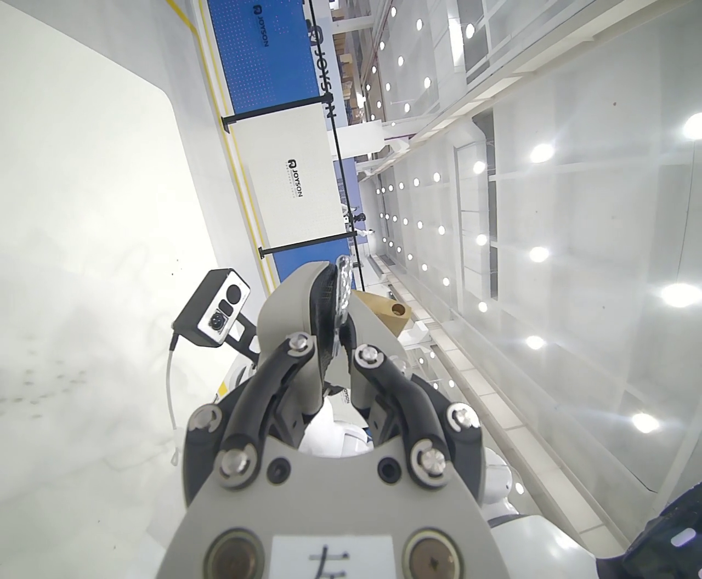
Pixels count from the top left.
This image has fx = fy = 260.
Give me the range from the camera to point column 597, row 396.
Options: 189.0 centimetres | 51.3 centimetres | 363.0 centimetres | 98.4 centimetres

363.0 centimetres

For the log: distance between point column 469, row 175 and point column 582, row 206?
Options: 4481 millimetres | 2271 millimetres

2271 millimetres

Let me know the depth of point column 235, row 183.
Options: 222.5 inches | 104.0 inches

104.0 inches

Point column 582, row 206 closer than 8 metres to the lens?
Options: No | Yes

Yes

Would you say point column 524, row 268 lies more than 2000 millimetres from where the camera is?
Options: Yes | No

Yes

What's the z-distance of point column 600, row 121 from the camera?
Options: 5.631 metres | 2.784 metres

2.784 metres

